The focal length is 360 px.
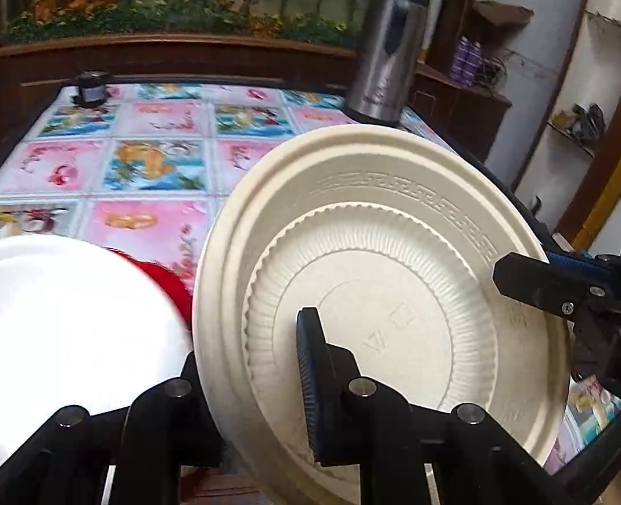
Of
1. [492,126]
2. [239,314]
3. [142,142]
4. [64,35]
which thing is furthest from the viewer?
[492,126]

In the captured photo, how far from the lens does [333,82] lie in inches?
54.92

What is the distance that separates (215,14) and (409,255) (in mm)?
1393

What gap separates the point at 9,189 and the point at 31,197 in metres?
0.044

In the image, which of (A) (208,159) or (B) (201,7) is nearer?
(A) (208,159)

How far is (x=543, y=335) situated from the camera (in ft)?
0.436

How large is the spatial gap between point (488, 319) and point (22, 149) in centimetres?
56.8

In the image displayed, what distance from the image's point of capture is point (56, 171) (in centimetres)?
35.8

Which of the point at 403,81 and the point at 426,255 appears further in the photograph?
the point at 403,81

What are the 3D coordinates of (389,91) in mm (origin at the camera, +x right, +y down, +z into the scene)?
(157, -301, 621)

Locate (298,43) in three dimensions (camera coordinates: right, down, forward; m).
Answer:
(-0.028, -0.832, 1.264)

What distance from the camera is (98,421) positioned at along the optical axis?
0.219ft

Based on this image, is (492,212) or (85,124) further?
(85,124)

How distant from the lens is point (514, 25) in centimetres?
136.4

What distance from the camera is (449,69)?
1.448m

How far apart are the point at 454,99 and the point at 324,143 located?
161.5cm

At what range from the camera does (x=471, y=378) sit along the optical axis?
0.144 meters

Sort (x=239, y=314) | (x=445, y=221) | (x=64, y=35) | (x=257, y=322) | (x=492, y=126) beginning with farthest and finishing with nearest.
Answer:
(x=492, y=126), (x=64, y=35), (x=445, y=221), (x=257, y=322), (x=239, y=314)

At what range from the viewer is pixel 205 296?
85 mm

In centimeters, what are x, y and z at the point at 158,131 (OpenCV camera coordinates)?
(-22.5, -18.0, 47.7)

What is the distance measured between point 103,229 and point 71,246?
6.21 inches

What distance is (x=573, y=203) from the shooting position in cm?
115.9

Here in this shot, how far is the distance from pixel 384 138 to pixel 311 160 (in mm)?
34
